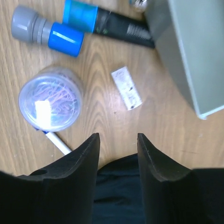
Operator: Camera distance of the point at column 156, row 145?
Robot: roughly 278 millimeters
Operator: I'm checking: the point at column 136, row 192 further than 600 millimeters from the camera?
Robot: no
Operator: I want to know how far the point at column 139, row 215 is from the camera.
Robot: roughly 306 millimeters
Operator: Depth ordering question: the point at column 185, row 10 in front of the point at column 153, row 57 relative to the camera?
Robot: yes
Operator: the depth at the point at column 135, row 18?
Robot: roughly 206 millimeters
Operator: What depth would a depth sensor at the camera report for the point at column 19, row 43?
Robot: roughly 208 millimeters
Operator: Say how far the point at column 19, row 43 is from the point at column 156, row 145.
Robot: roughly 223 millimeters
